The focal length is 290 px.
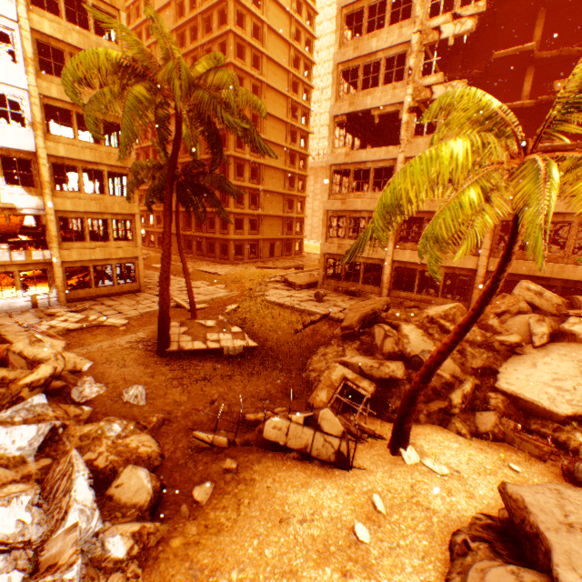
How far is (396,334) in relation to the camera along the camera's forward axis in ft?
35.8

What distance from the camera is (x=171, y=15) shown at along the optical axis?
35.5m

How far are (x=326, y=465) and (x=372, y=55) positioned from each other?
21382mm

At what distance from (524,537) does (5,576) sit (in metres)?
6.98

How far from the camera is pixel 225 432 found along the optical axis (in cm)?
687

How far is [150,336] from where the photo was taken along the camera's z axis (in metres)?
13.3

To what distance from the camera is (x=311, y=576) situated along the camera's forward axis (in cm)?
397

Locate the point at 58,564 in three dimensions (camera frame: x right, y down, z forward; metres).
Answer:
(-3.12, 3.67, 3.91)

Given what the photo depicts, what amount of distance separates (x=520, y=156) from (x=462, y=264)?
1114 cm

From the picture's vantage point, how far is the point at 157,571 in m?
4.25

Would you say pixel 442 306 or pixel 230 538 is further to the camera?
pixel 442 306

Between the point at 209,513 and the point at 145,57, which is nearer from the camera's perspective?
the point at 209,513

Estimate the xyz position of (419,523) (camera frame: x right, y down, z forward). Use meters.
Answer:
(2.24, 4.04, 5.05)

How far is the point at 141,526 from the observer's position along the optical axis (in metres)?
4.71

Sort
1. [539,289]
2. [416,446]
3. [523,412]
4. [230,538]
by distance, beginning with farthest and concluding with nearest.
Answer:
[539,289], [523,412], [416,446], [230,538]

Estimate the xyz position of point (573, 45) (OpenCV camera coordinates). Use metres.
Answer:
(20.19, -17.59, 20.81)

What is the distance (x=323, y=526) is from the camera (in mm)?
4727

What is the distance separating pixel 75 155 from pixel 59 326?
10298 millimetres

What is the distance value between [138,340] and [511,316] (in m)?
16.4

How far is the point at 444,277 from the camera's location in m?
16.9

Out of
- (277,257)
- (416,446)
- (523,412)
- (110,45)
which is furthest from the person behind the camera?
(277,257)

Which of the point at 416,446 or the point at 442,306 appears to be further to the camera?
the point at 442,306

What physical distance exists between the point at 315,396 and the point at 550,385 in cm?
733
